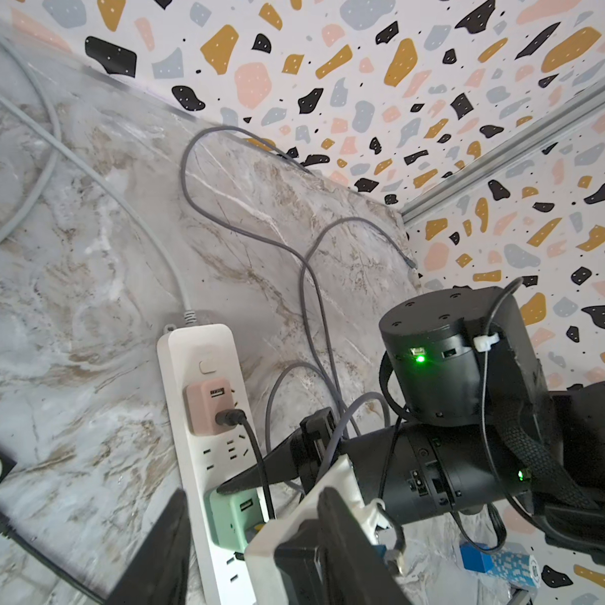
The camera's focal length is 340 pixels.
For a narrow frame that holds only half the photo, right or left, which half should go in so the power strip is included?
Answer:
left
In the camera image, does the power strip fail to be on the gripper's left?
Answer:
no
